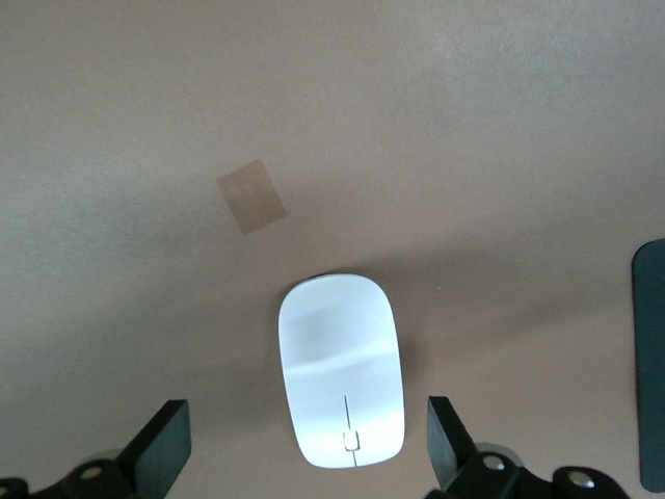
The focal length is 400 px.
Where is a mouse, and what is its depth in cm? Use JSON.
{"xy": [336, 327], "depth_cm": 20.3}
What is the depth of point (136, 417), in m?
0.225
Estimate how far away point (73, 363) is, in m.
0.216
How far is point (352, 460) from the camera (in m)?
0.222
